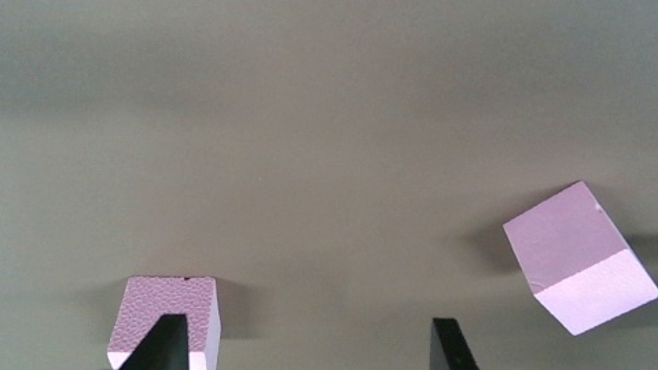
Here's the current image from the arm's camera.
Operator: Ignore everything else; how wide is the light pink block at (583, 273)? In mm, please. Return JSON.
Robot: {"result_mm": 60}
